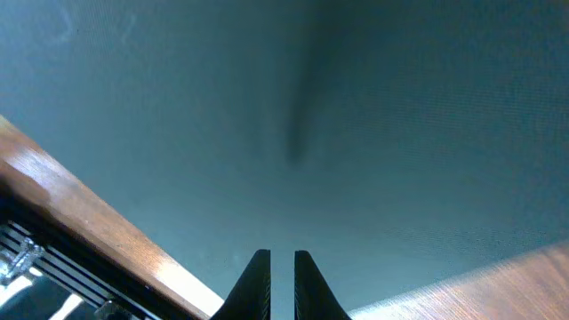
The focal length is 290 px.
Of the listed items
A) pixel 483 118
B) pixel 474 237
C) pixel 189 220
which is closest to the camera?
pixel 483 118

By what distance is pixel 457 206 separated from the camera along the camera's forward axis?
0.104 m

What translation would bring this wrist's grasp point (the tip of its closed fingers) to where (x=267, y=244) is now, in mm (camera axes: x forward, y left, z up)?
(35, 6, -3)

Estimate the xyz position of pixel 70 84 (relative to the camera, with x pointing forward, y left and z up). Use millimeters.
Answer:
(109, 81, 29)

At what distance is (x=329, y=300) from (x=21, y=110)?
0.143m

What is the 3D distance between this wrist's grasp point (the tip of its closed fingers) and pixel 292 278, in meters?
0.049

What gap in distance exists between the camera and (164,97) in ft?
0.342

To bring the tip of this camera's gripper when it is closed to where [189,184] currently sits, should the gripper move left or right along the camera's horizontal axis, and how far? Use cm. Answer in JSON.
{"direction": "left", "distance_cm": 3.9}

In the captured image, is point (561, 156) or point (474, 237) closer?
point (561, 156)

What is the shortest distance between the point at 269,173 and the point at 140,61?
6.1cm

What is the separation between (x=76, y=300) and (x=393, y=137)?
0.393 meters

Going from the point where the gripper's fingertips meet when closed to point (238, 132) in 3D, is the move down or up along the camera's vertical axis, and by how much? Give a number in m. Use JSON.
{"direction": "up", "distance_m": 0.044}

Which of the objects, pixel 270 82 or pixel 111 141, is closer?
pixel 270 82

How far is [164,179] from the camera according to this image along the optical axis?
0.406 ft

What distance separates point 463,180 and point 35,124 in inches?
6.80

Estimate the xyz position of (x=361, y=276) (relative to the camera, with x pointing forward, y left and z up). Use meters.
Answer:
(0.129, -0.036, -0.053)

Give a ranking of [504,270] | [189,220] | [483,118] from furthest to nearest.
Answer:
[504,270], [189,220], [483,118]

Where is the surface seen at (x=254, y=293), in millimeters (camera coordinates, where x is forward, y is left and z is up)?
(65, 6, -30)

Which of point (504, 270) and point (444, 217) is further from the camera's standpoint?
point (504, 270)

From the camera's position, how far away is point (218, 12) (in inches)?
3.43

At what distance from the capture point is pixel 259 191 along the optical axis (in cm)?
11.6

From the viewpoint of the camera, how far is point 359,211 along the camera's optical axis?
0.112 m

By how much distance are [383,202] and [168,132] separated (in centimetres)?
8.6

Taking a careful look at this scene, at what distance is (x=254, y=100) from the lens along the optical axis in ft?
0.320

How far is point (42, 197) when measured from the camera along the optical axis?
0.924 ft

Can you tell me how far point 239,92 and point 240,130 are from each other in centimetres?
1.4

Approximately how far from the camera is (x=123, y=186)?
13.1cm
